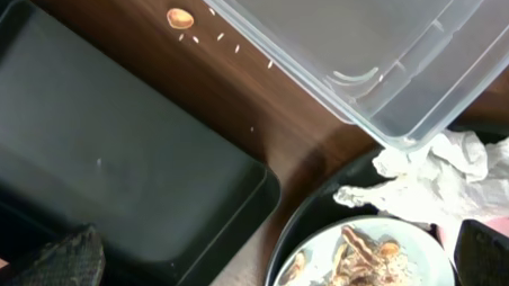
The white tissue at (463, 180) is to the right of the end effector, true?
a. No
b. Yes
b.
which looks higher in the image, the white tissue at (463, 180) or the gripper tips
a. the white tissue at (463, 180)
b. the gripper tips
a.
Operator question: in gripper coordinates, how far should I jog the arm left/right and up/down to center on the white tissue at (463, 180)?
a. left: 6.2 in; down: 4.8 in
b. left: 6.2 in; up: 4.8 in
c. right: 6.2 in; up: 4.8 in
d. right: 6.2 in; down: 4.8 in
d.
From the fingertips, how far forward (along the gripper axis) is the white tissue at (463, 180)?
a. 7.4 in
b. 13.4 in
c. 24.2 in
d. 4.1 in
a.
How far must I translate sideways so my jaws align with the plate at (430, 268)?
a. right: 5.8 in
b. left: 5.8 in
a.
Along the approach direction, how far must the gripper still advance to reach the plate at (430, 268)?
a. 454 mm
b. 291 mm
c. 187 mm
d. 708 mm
c.
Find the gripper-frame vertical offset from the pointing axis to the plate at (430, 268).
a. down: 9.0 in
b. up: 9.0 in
a.
